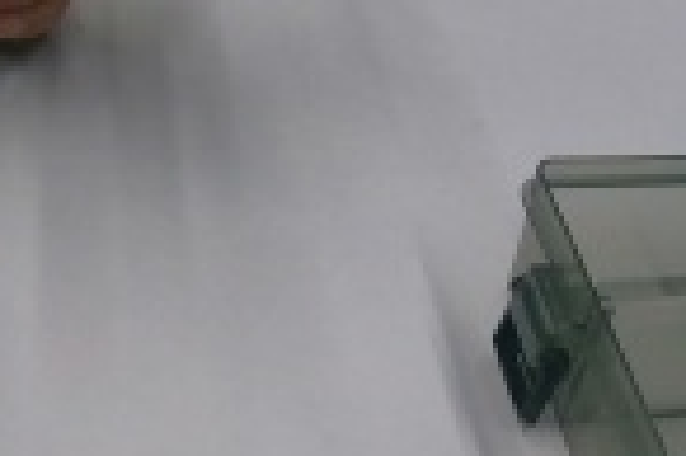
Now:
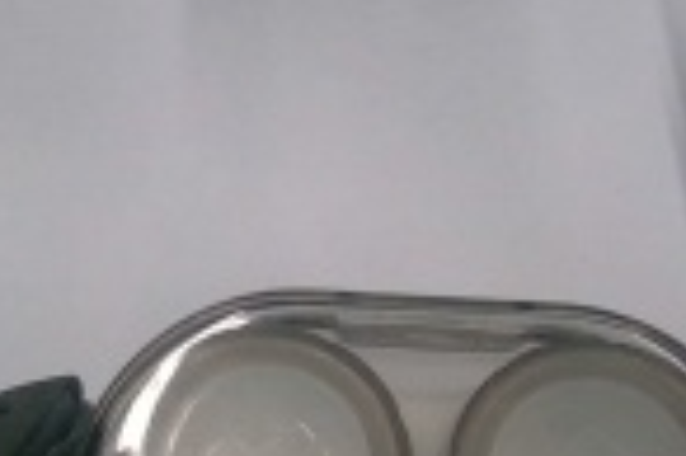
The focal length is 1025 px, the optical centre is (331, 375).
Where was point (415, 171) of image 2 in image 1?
[228, 415]
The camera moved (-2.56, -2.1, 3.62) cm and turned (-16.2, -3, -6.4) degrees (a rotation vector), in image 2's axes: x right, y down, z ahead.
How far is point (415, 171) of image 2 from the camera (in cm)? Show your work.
Match in image 1: (228, 415)
Lens distortion: small
Without the rotation = (228, 415) rotated by (16.2, 3, 6.4) degrees = (293, 112)
Parallax in x = 293 - 415 = -122 px
Pixels from centre = 293 - 331 = -38 px
Depth = (focal length × move right - pixels from centre × move ahead) / parallax = (1025 × (-2.56) - (-38) × 3.62) / (-122) = (-2624 - (-137.56)) / (-122) = -2486.44 / (-122) = 20.4 cm
